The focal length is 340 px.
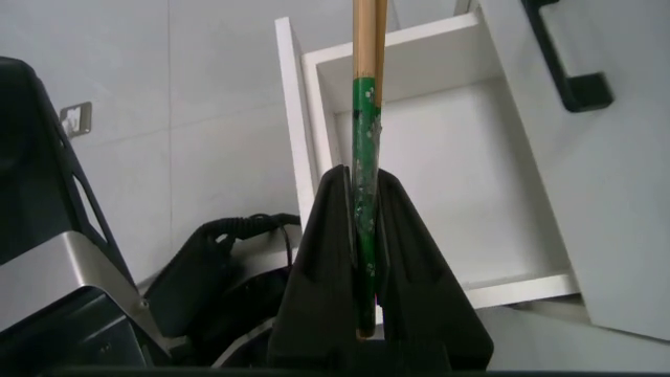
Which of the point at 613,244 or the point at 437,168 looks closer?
the point at 613,244

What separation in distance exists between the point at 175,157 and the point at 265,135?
30.1 centimetres

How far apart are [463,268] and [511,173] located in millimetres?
155

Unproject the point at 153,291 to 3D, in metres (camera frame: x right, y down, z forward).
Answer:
(-0.351, 0.207, 0.664)

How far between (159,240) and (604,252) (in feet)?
3.42

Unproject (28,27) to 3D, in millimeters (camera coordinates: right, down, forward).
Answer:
(-1218, -629, 1369)

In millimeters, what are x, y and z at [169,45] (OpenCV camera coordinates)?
(-563, -478, 1169)

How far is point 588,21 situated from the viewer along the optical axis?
0.647 ft

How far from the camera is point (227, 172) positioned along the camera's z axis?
1001 millimetres

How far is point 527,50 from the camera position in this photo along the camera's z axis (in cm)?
27.3

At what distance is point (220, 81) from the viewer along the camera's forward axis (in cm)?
108.4

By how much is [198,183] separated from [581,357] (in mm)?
961

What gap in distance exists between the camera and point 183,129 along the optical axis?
1074mm

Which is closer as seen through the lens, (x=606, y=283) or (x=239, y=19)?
(x=606, y=283)

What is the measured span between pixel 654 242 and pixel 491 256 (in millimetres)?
292

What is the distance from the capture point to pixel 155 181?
3.452 ft

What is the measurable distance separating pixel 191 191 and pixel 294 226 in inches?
18.05

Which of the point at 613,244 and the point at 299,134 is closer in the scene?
the point at 613,244

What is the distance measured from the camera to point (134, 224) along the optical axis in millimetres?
1034

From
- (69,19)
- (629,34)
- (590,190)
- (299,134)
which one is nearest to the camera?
(629,34)

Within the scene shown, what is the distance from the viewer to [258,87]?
1044mm

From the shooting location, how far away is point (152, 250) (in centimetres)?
99.8

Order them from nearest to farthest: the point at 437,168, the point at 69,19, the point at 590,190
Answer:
the point at 590,190 → the point at 437,168 → the point at 69,19
